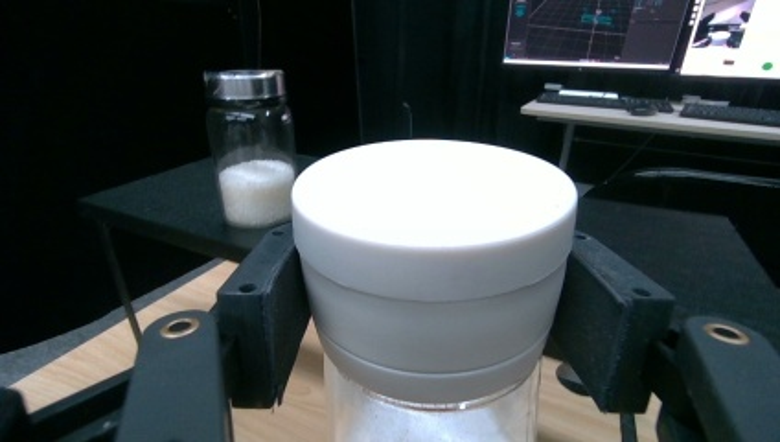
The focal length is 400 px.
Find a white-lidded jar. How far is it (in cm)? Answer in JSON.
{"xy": [435, 218], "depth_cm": 6.9}
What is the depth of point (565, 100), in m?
1.638
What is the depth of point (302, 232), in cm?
7.5
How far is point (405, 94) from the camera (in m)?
1.815
